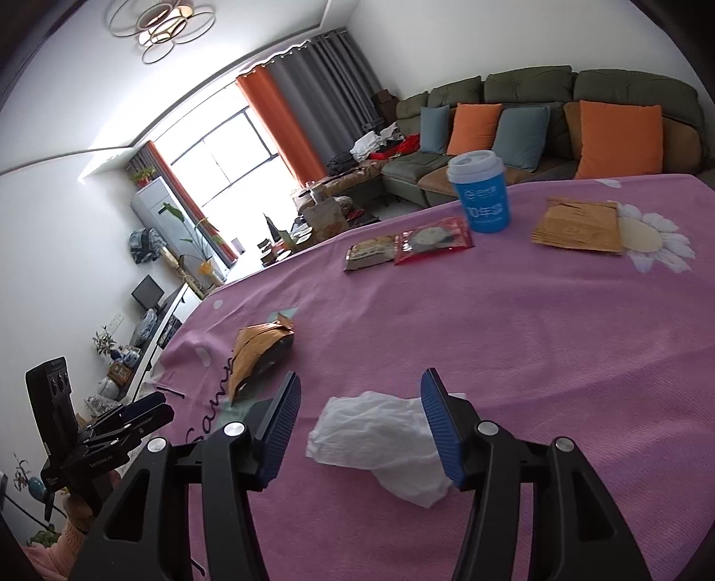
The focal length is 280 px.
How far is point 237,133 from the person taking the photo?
2898 millimetres

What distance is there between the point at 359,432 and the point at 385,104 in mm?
3516

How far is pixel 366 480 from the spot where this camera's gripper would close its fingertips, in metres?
0.058

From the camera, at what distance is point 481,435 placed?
6.9 centimetres

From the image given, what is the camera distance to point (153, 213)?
8.103 ft

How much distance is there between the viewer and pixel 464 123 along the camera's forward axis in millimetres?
1313

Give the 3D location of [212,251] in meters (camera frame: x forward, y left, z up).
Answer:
(3.173, 1.933, 0.762)

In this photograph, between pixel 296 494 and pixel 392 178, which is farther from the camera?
pixel 392 178

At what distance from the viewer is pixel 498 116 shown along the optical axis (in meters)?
1.075

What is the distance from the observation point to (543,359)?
0.131 metres

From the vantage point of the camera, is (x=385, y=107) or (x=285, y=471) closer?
(x=285, y=471)

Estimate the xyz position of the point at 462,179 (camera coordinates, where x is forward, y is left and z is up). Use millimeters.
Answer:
(220, -94, 120)

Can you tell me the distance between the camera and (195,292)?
2.786 m

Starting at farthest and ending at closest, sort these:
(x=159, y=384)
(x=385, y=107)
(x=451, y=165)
(x=385, y=107) → (x=159, y=384) → (x=451, y=165)

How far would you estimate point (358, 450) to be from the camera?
4.83 inches

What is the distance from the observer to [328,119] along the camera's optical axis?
2887mm

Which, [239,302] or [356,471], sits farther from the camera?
[239,302]

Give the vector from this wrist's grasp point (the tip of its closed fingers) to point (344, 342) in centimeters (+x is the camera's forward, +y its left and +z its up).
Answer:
(9.2, 1.4, 1.0)

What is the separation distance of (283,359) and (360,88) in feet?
12.319

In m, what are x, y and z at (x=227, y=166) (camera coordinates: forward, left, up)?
(3.138, 1.849, 1.992)

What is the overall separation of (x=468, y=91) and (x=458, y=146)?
1.539 feet

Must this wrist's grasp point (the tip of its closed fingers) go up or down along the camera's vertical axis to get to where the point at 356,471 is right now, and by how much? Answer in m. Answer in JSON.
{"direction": "down", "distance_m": 0.055}

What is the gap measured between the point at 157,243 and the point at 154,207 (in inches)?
20.36

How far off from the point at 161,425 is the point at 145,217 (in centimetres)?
360.1

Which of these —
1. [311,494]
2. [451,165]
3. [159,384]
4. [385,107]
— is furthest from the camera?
[385,107]

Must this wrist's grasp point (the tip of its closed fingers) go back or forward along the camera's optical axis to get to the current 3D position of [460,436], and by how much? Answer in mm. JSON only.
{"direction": "back", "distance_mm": 58}

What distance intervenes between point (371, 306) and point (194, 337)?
292mm
